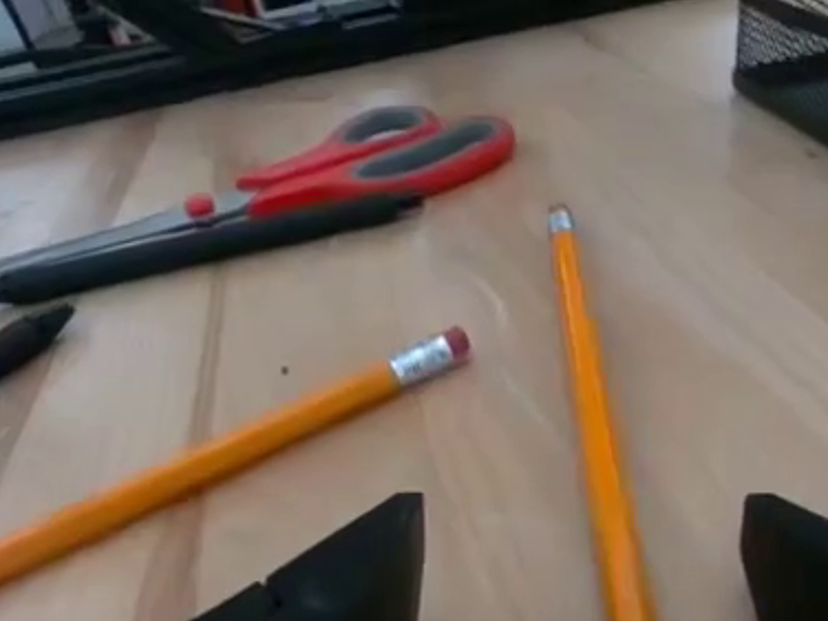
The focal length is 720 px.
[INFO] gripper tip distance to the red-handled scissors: 17.5 cm
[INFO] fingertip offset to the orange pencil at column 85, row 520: left by 9.2 cm, then down by 1.4 cm, then forward by 2.3 cm
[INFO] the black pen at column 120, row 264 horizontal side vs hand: left
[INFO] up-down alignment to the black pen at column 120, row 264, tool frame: up by 1.8 cm
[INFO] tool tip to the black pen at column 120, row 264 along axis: 12.0 cm
